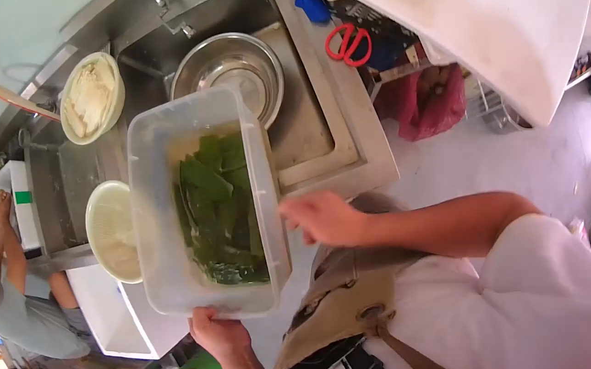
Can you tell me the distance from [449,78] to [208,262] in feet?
3.632

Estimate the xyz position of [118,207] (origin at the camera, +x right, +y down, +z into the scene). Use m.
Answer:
(-0.469, 0.075, 0.649)

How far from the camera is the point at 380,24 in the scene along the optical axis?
52.0cm

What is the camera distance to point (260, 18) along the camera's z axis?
0.900 meters

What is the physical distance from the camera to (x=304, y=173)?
0.600 m

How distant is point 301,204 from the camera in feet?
1.256

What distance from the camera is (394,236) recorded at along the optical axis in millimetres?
341

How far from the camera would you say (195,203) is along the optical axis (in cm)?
55.6

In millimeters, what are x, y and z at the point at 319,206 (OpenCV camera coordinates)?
(31, 29, 371)

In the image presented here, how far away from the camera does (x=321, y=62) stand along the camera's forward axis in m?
0.557

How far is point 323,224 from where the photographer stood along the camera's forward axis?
0.369 m

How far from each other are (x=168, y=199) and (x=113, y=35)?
545 millimetres

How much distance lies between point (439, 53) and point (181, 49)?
0.801 metres

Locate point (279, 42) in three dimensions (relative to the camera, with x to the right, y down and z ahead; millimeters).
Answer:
(-51, -453, 826)

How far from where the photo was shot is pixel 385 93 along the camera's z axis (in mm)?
1175
